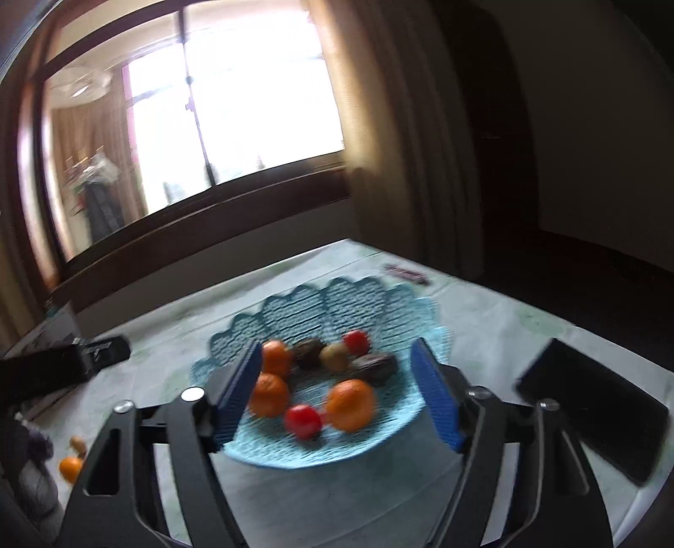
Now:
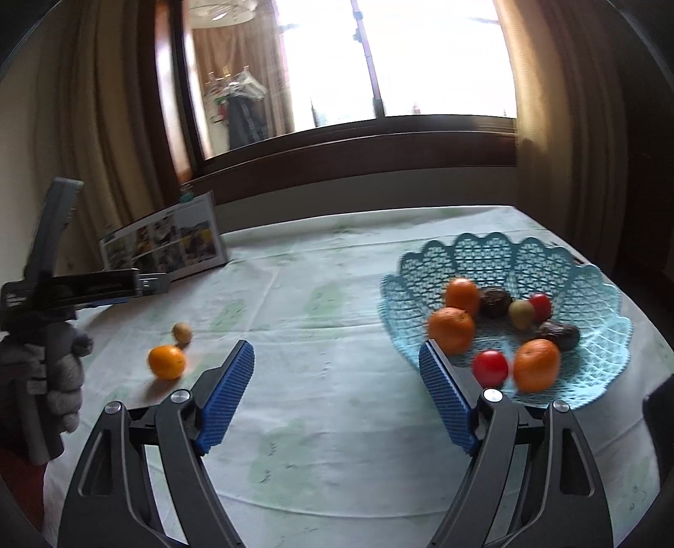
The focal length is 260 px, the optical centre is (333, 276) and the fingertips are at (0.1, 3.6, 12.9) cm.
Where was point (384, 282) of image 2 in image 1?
[193, 369]
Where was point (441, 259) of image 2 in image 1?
[251, 328]
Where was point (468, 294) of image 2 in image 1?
[276, 356]
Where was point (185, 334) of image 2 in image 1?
[80, 446]
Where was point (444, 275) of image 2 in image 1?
[258, 342]
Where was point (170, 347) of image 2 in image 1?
[72, 459]
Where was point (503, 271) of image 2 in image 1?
[317, 318]
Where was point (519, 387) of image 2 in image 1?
[339, 431]
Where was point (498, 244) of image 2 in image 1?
[305, 295]
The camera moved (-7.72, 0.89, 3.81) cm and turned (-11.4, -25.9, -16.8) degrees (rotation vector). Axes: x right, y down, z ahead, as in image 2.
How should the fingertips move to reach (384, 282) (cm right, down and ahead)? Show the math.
Same point in image 1: (193, 369)
Lens distortion: too large to triangulate
Estimated depth ≈ 20.1 cm
Right of the camera = (x - centre x) × depth / focal length = (384 - 333) × 20.1 / 260 = 3.9 cm
Down from the camera = (y - centre y) × depth / focal length = (282 - 276) × 20.1 / 260 = 0.5 cm
From the fingertips = (right, down, depth) - fingertips = (3.9, 0.5, 20.1) - (0.1, 3.6, 12.9) = (3.8, -3.1, 7.2) cm
If I closed now, would that point be between the fingertips? no
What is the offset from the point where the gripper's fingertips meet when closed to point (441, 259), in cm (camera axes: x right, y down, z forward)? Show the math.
Same point in image 1: (251, 328)
Lens distortion: too large to triangulate
Estimated depth ≈ 24.9 cm
Right of the camera ≈ 11.0 cm
Down from the camera ≈ -1.8 cm
From the fingertips = (right, down, depth) - fingertips = (11.0, -1.8, 24.9) - (0.1, 3.6, 12.9) = (10.9, -5.4, 12.0) cm
If I closed now, would that point be between the fingertips? no
